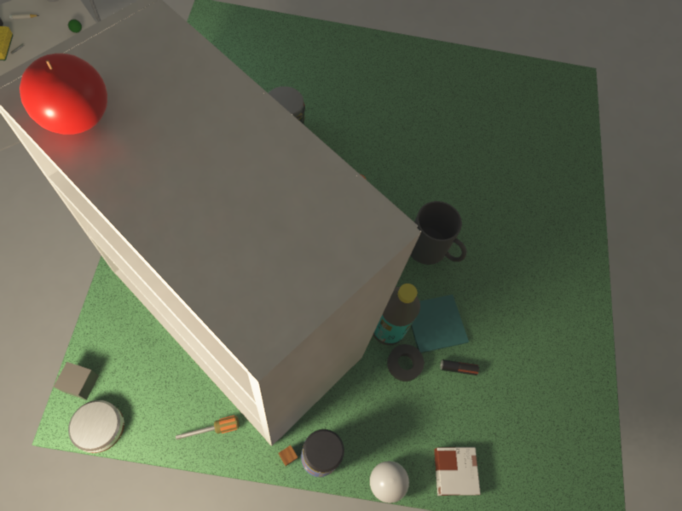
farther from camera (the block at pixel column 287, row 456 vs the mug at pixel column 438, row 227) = The mug
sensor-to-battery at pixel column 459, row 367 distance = 1073 mm
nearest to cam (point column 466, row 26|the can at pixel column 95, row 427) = The can at pixel column 95, row 427
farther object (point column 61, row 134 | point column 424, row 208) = Point column 424, row 208
